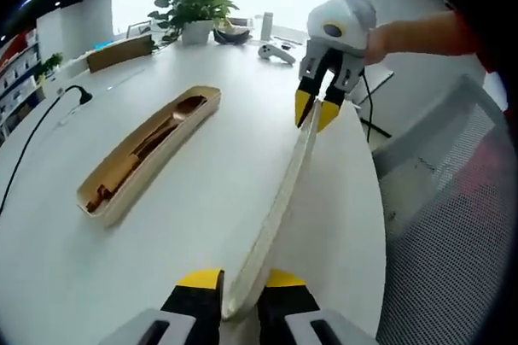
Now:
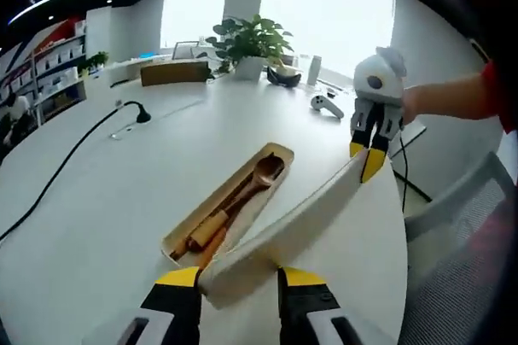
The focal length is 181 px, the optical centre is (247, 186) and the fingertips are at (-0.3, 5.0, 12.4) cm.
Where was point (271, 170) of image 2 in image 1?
[192, 108]
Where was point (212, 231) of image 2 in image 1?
[122, 176]
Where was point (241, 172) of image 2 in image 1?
[158, 117]
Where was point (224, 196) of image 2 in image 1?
[138, 142]
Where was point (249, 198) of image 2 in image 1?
[163, 138]
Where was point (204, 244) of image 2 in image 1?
[113, 189]
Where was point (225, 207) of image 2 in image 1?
[137, 150]
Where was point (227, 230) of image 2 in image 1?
[136, 170]
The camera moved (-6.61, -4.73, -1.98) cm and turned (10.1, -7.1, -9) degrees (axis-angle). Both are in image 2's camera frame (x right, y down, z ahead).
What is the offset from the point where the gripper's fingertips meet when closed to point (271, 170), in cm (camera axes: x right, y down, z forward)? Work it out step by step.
In image 1: (192, 108)
Lens distortion: too large to triangulate
Depth by eye ≈ 25.3 cm
Right of the camera = (x - centre x) · depth / focal length = (271 - 247) · 25.3 / 181 = 3.4 cm
Down from the camera = (y - centre y) · depth / focal length = (170 - 186) · 25.3 / 181 = -2.2 cm
Offset = (right, down, depth) - fingertips = (3.4, -2.2, 25.3) - (-0.3, 5.0, 12.4) = (3.7, -7.2, 12.9) cm
If I closed now, would that point be between the fingertips? no
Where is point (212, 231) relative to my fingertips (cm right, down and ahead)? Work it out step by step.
In image 1: (122, 176)
Lens distortion: too large to triangulate
Depth by eye ≈ 18.0 cm
Right of the camera ≈ -3.6 cm
Down from the camera ≈ 4.6 cm
Offset = (right, down, depth) - fingertips = (-3.6, 4.6, 18.0) - (-0.3, 5.0, 12.4) = (-3.3, -0.4, 5.6) cm
If I closed now, would that point be between the fingertips? no
